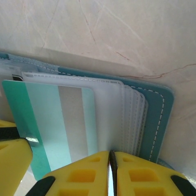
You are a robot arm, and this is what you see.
- the teal card at x=48, y=123 lateral displacement from the fingertips: left 3.7 cm
- range to the teal card at x=48, y=123: 9.3 cm
- fingers-to-teal card at x=48, y=123 vertical offset, tool frame: up 1.9 cm
